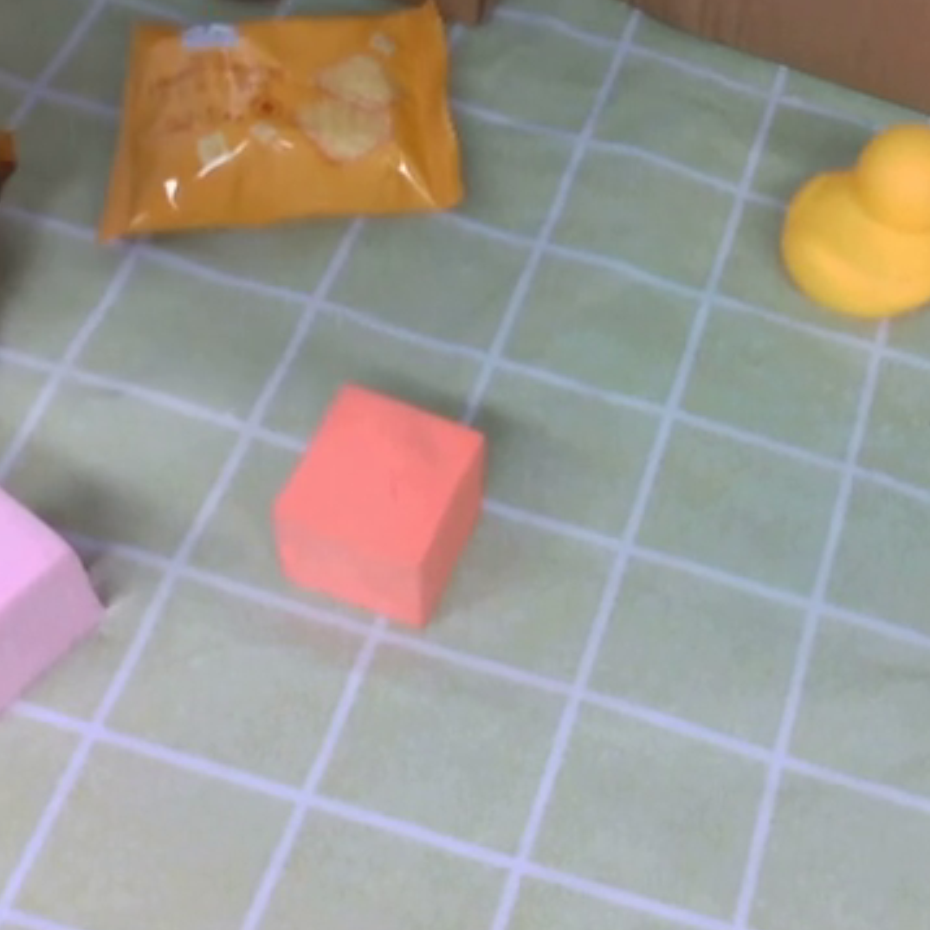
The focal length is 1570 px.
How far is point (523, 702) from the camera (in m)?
0.356
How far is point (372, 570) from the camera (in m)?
0.341
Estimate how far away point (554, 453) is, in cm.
39.2
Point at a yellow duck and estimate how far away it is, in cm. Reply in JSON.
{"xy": [868, 242], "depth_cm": 41.5}
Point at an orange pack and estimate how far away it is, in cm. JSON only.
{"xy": [274, 120], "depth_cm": 40.5}
